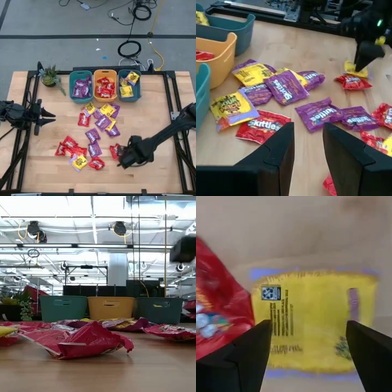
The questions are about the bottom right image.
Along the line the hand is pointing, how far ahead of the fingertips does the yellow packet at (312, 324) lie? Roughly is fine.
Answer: approx. 1 cm
